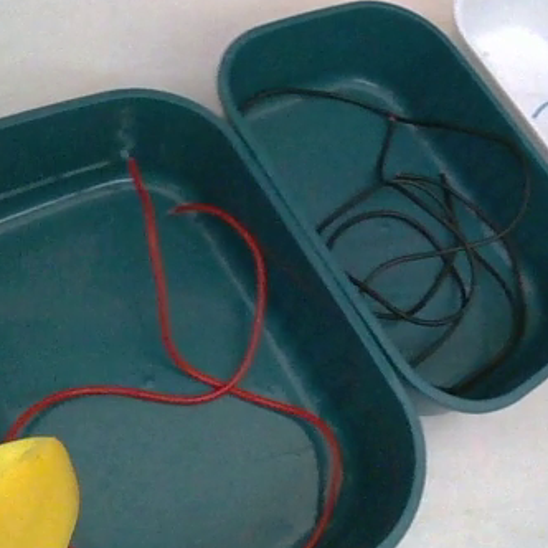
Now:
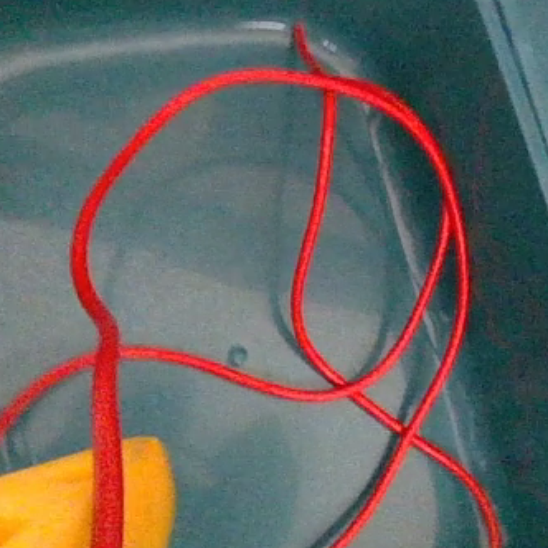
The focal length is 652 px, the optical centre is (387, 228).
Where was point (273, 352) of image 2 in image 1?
[169, 377]
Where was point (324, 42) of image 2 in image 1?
[154, 181]
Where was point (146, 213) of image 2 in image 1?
[67, 314]
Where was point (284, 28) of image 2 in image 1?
[131, 180]
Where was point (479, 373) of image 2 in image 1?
[303, 352]
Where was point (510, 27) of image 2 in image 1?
[253, 148]
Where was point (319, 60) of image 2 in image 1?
[154, 193]
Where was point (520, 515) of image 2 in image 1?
[349, 427]
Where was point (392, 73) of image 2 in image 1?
[200, 189]
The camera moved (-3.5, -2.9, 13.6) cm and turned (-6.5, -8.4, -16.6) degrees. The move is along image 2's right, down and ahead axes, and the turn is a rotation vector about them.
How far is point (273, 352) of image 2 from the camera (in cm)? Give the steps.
Match in image 1: (169, 377)
Lens distortion: small
Without the rotation = (169, 377) rotated by (6.5, 8.4, 16.6) degrees = (251, 246)
Shift in y = 246 − 352 = -106 px
Pixels from centre = 246 − 228 = 18 px
Depth = (focal length × move down − pixels from centre × move ahead) ÷ shift = (652 × (-2.9) − 18 × 13.6) ÷ (-106) = (-1890.8 − 244.8) ÷ (-106) = -2135.6 ÷ (-106) = 20.1 cm
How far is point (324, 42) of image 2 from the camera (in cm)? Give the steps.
Match in image 1: (154, 181)
Lens distortion: small
Without the rotation = (154, 181) rotated by (6.5, 8.4, 16.6) degrees = (285, 60)
Shift in x = 285 − 324 = -39 px
Pixels from centre = 285 − 387 = -102 px
Depth = (focal length × move right − pixels from centre × move ahead) ÷ shift = (652 × (-3.5) − (-102) × 13.6) ÷ (-39) = (-2282 − (-1387.2)) ÷ (-39) = -894.8 ÷ (-39) = 22.9 cm
